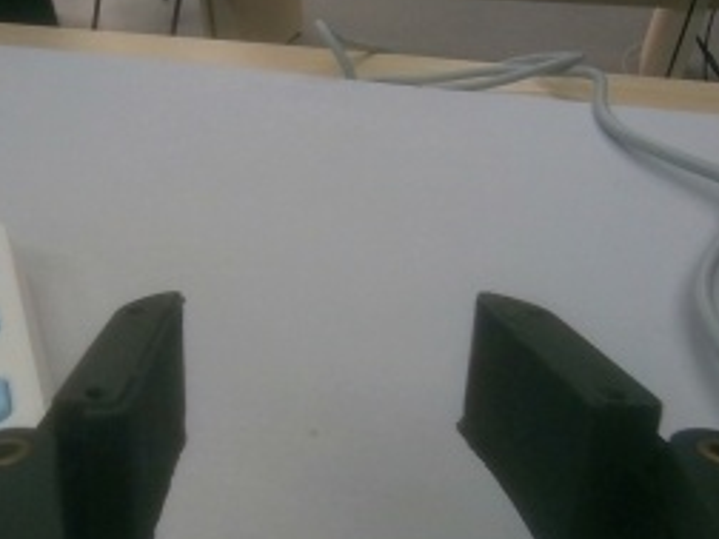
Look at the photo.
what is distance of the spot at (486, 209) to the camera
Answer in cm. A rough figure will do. ~32 cm
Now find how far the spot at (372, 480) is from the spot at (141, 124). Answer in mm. ~290 mm
